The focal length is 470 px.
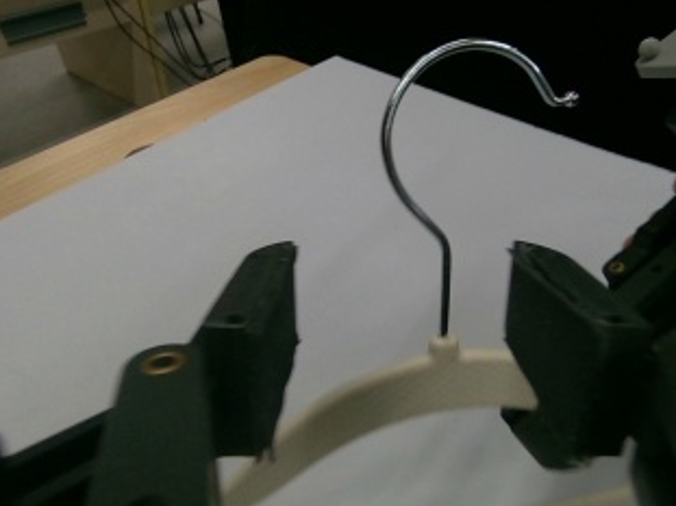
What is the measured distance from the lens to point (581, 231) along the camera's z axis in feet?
1.116

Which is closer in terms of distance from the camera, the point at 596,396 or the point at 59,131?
the point at 596,396

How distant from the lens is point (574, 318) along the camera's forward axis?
73 mm

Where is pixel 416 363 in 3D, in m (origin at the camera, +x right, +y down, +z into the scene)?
(0.022, 0.031, 0.131)

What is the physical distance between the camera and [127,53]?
1.522 m

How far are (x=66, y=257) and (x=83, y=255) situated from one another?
10 millimetres

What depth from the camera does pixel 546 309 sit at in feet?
0.268

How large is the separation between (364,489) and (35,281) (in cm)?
23.2

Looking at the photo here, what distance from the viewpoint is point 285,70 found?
562 mm

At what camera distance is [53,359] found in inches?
10.07

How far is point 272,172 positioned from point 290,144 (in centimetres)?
4.4

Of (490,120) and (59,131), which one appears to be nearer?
(490,120)

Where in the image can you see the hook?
(398,183)

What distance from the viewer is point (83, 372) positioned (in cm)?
25.1

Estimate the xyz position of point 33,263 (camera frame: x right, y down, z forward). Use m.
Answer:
(-0.192, 0.007, 0.304)

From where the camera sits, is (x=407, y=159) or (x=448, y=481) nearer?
(x=448, y=481)

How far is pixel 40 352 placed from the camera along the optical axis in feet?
0.848

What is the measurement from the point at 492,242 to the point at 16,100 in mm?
1872
